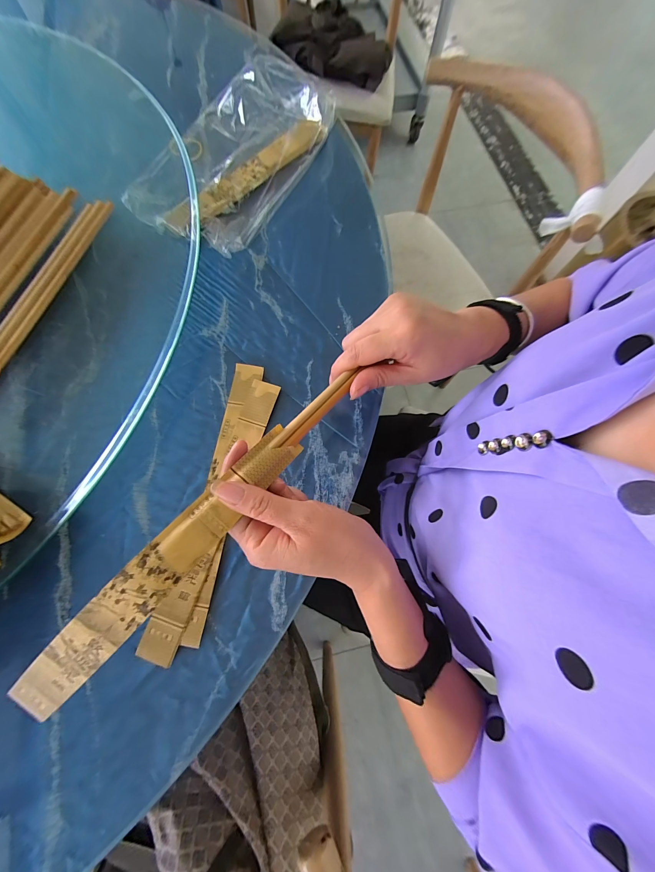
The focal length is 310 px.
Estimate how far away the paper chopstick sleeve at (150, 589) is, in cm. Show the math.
Edges: (21, 708), (285, 444)
Real span ≈ 24.0 cm
Span in pixels = sqrt((285 - 21)^2 + (708 - 444)^2) = 373 px
Distance from the camera = focal length * real span / span in pixels = 310 * 24.0 / 373 = 19.9 cm
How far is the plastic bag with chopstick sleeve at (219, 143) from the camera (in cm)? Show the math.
Edges: (301, 70), (152, 226)
Real span ≈ 27.8 cm
Span in pixels = sqrt((301 - 152)^2 + (226 - 70)^2) = 216 px
Distance from the camera = focal length * real span / span in pixels = 310 * 27.8 / 216 = 39.9 cm
